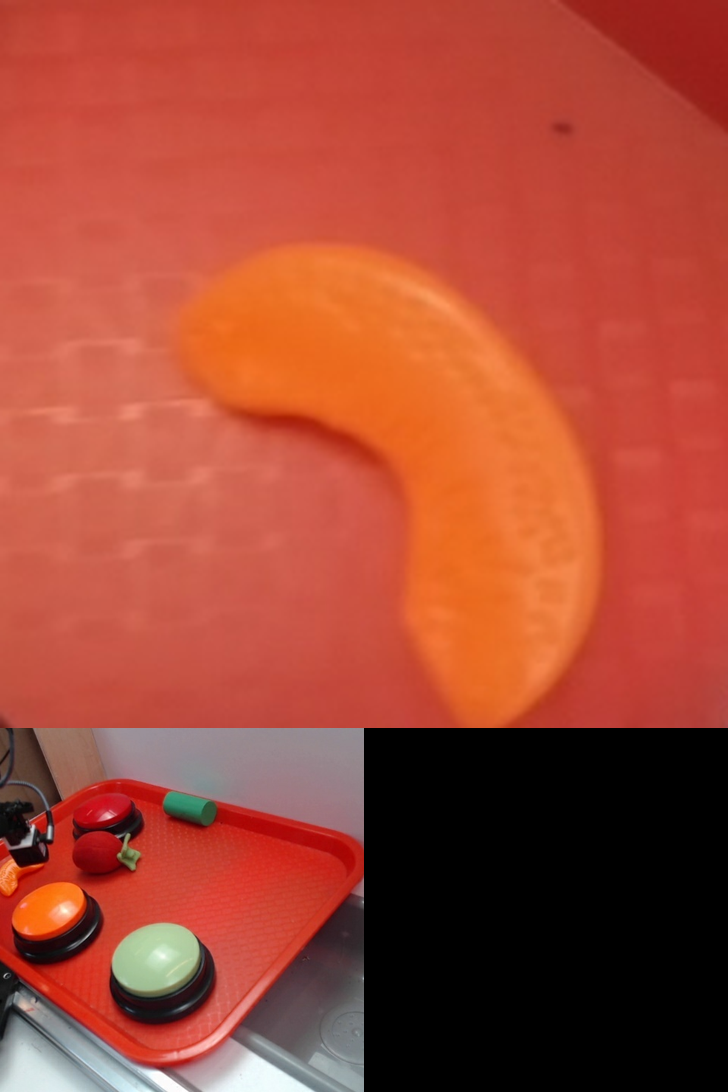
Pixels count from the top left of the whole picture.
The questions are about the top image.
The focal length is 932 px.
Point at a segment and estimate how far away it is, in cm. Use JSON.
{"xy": [428, 462], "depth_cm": 10.2}
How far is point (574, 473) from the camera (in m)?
0.101
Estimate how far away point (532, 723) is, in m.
0.108
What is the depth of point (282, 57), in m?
0.125
